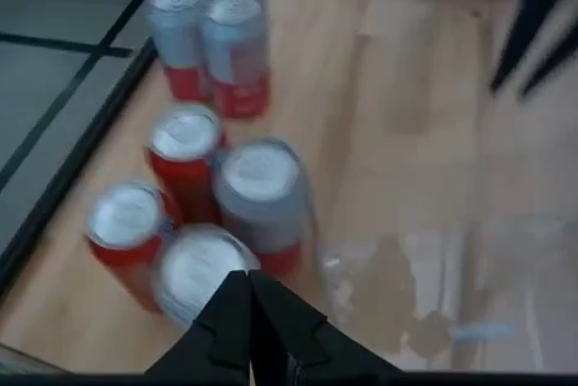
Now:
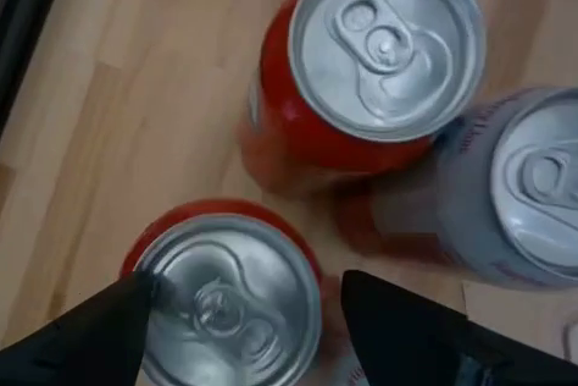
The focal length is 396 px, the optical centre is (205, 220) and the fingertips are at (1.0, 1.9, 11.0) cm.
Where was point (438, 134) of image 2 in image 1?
[210, 157]
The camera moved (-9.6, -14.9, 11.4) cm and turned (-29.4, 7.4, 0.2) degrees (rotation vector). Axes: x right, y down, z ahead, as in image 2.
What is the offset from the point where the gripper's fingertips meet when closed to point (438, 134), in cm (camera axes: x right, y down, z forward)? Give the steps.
In image 1: (210, 157)
Lens distortion: small
With the camera's turn undone = (210, 157) rotated by (29.4, -7.4, -0.2) degrees = (151, -96)
Shift in x = 151 - 438 = -287 px
Pixels from centre = 151 - 205 = -54 px
Depth = (focal length * move right - pixels from centre * move ahead) / shift = (396 * (-9.6) - (-54) * 11.4) / (-287) = (-3801.6 - (-615.6)) / (-287) = -3186 / (-287) = 11.1 cm
Right of the camera = (x - centre x) * depth / focal length = (438 - 205) * 11.1 / 396 = 6.5 cm
Down from the camera = (y - centre y) * depth / focal length = (134 - 220) * 11.1 / 396 = -2.4 cm
From the fingertips = (right, down, depth) - fingertips = (6.5, -2.4, 11.1) - (1.0, 1.9, 11.0) = (5.5, -4.3, 0.1) cm
Between the fingers? no
